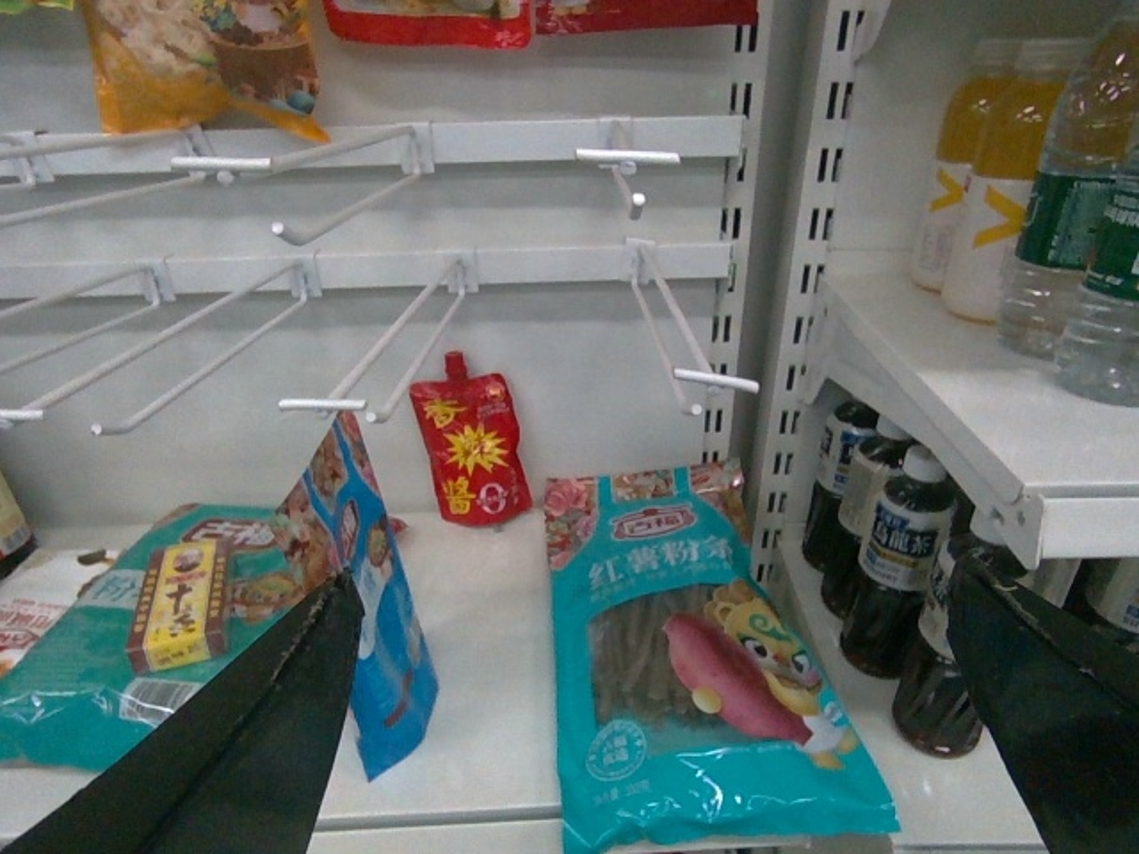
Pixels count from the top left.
Query: Splitting the image with a vertical line between the white cap at <919, 463> and the colourful packet at <465, 413>, is the colourful packet at <465, 413> in the left or right part?
[1] left [2] right
Result: 1
Query: Should the camera pan right to bring the white cap at <919, 463> to the centre of the shot?
[1] yes [2] no
Result: 1
